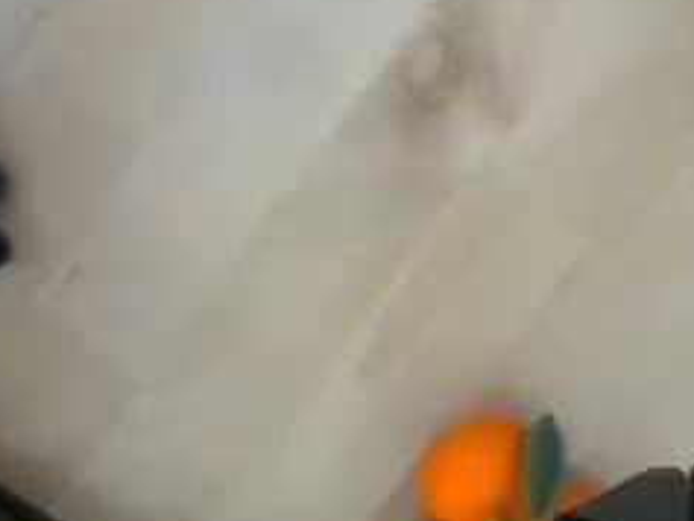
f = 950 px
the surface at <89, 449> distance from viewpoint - 34.4 cm
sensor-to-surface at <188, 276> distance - 33.4 cm
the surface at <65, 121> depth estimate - 33.1 cm
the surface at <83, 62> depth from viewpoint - 32.8 cm
